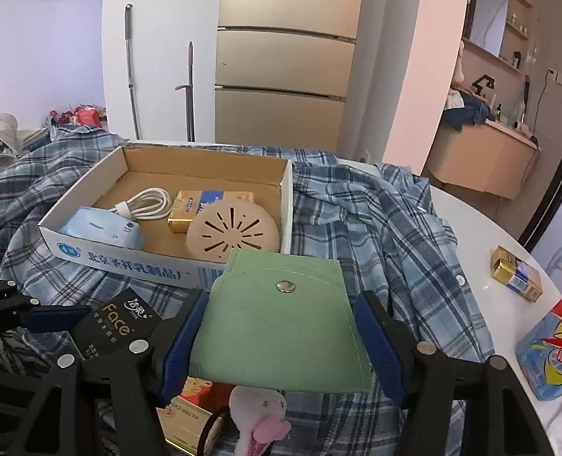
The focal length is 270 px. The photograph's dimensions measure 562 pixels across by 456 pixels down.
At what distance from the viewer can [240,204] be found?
245mm

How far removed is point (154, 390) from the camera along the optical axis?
0.06 metres

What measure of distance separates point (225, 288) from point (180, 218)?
149 millimetres

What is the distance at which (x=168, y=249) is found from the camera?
241mm

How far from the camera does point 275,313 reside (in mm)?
117

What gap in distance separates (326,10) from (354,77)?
67.2 centimetres

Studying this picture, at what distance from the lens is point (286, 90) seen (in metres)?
0.94

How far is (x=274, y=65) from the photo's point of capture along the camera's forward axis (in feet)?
2.89

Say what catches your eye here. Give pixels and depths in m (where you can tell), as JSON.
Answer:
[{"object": "cardboard tray", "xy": [127, 266], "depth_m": 0.197}, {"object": "plaid shirt", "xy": [390, 216], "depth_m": 0.262}, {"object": "plush hair tie", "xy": [259, 418]}, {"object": "flat green snap pouch", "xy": [280, 325], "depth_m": 0.110}, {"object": "small gold box", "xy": [517, 273]}]

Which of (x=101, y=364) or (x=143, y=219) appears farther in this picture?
(x=143, y=219)

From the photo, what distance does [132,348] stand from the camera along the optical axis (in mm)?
72

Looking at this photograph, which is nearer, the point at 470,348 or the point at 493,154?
the point at 470,348

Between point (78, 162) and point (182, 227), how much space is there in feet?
0.85

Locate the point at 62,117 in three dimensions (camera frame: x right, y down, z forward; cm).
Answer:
(-228.3, -115.0, 194.4)

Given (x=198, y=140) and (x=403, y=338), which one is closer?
(x=403, y=338)

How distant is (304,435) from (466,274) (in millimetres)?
259

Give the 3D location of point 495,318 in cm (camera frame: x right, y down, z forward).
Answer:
(23.7, 10.1, 21.5)

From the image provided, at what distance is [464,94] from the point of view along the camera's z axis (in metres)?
0.95
